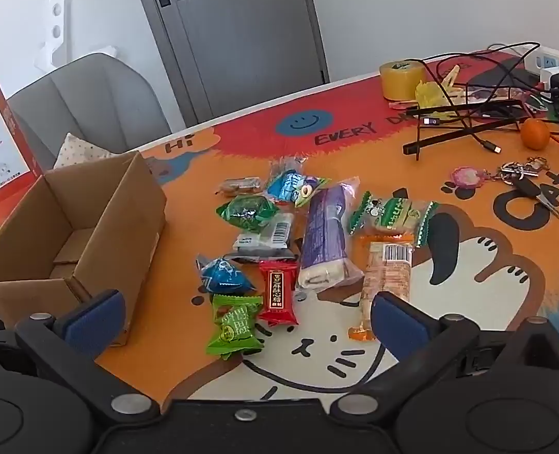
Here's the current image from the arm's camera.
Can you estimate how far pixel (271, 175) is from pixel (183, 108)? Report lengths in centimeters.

Around 175.0 centimeters.

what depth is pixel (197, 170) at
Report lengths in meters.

Roughly 0.558 meters.

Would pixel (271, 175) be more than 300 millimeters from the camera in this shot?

Yes.

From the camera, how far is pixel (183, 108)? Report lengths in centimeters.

About 202.9 centimeters.

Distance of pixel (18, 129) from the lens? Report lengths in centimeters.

I'd say 53.8 centimeters.

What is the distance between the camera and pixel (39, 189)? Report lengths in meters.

About 0.423 meters.

